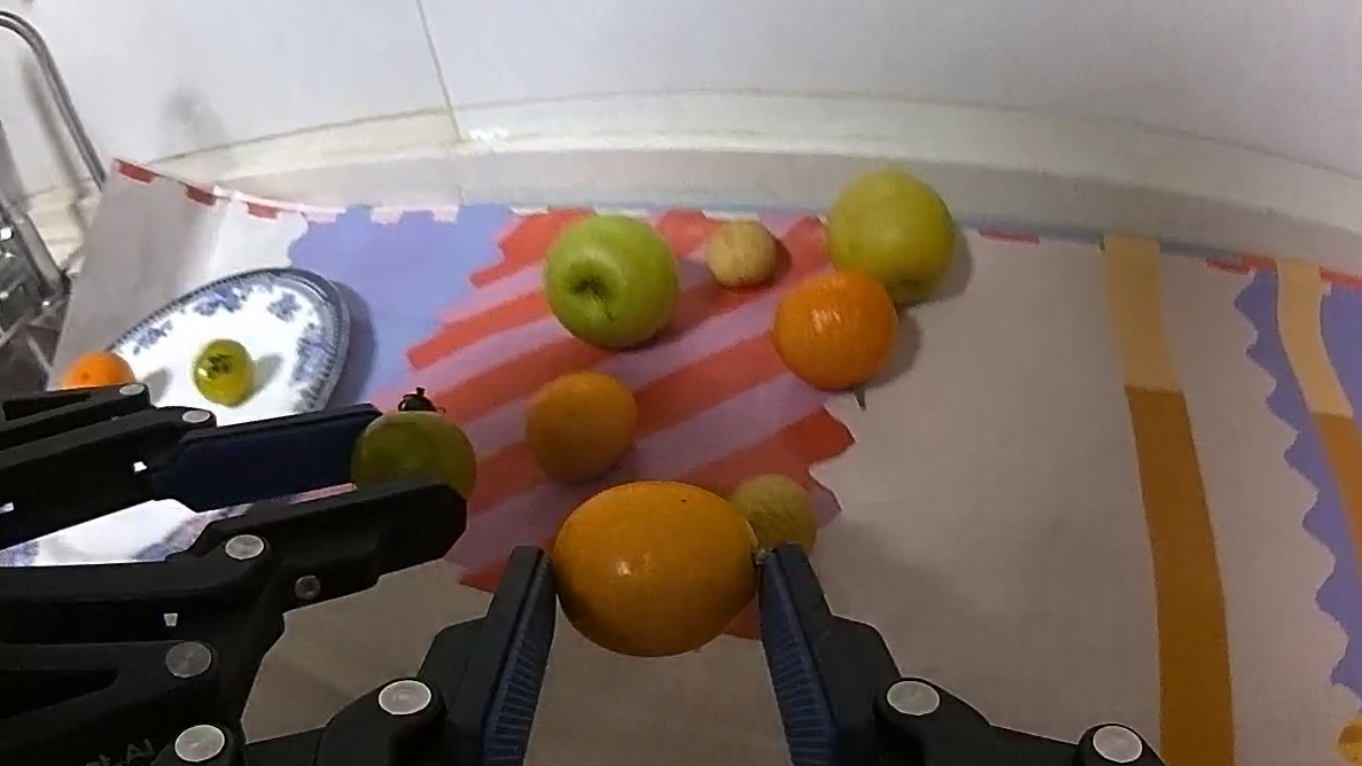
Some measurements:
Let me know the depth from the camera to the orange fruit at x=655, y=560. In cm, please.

About 11.0 cm

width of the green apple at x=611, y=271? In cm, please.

About 4.8 cm

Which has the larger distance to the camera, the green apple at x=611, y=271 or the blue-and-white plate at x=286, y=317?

The blue-and-white plate

